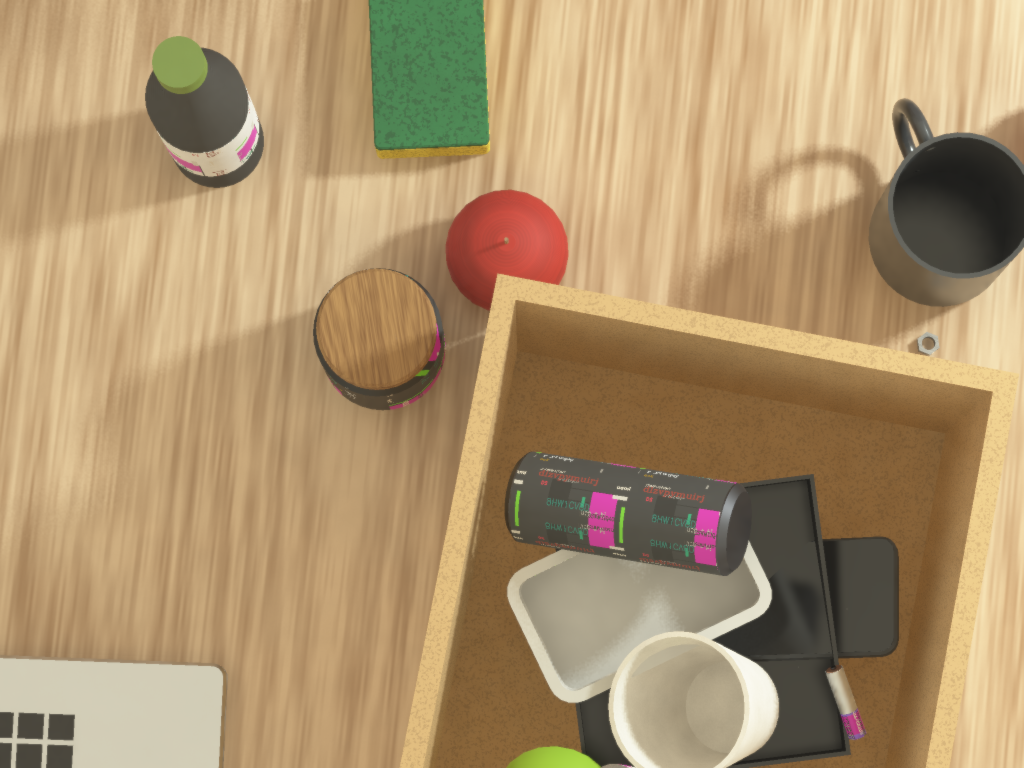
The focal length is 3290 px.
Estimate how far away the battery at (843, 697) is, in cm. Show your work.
True span ≈ 4.7 cm
Opposite edges: (832, 666), (859, 738)
Span in the image = sqrt((859 - 832)^2 + (738 - 666)^2) = 77 px
Depth = focal length * true span / span in the image = 3290 * 4.7 / 77 = 200.8 cm
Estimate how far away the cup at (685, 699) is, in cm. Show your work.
True span ≈ 10.3 cm
Opposite edges: (609, 699), (778, 699)
Span in the image = 778 - 609 = 169 px
Depth = focal length * true span / span in the image = 3290 * 10.3 / 169 = 200.5 cm
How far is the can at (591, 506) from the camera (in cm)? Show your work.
True span ≈ 14.0 cm
Opposite edges: (506, 492), (749, 532)
Span in the image = sqrt((749 - 506)^2 + (532 - 492)^2) = 246 px
Depth = focal length * true span / span in the image = 3290 * 14.0 / 246 = 187.2 cm
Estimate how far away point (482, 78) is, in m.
2.066
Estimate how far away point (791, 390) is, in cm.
201.1
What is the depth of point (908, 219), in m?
2.085
